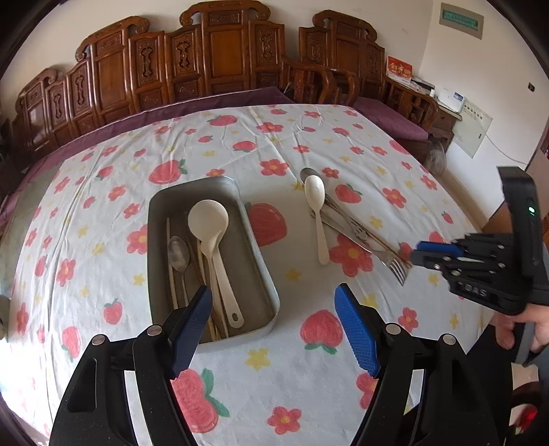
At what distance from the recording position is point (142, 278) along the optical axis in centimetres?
23.4

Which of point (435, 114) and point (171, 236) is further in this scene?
point (435, 114)

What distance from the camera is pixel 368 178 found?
1.271 ft

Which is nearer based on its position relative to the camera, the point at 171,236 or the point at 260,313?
the point at 260,313

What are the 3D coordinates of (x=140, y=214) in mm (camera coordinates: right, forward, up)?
(-219, 297, 31)

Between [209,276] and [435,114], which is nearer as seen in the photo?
[209,276]

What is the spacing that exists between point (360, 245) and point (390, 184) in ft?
0.653

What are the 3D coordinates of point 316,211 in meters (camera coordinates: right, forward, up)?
(0.064, 0.314, 0.033)

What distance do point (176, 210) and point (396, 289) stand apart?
33.3cm

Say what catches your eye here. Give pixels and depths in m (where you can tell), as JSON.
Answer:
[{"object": "counter", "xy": [240, 360], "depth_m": 0.190}, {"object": "white ladle", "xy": [207, 217], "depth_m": 0.270}, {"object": "steel spoon", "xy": [178, 254], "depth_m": 0.240}, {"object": "metal tray", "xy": [264, 274]}]

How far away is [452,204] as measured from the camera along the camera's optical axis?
1.230ft

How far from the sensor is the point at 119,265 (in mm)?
240

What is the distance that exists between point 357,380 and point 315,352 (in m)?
0.062

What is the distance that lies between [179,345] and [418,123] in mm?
1549

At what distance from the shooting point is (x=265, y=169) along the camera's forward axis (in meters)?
0.377

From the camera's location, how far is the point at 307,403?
0.164 meters

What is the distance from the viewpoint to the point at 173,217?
29.1 centimetres

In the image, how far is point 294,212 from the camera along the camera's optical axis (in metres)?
0.317
